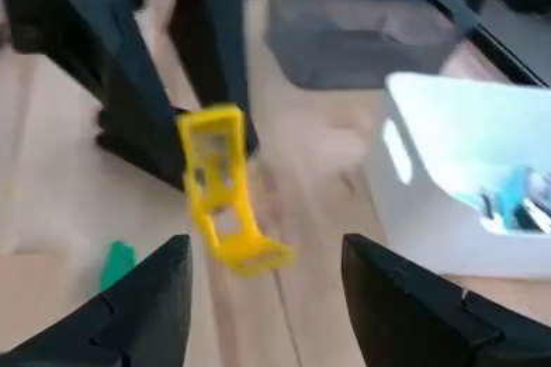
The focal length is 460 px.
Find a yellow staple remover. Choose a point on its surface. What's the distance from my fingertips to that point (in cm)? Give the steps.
Where the fingertips would meet: pixel (278, 262), depth ~ 10.9 cm
Yellow staple remover: pixel (210, 125), depth ~ 13.0 cm
Forward = object depth - fingertip depth = 13.0 - 10.9 = 2.1 cm
Right of the fingertips ~ -1.7 cm
Down from the fingertips ~ -3.5 cm
Straight-line distance = sqrt(forward**2 + right**2 + down**2) = sqrt(2.1**2 + (-1.7)**2 + (-3.5)**2) = 4.4 cm
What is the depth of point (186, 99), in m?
0.434
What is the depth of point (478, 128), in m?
0.391
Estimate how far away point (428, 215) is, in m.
0.290
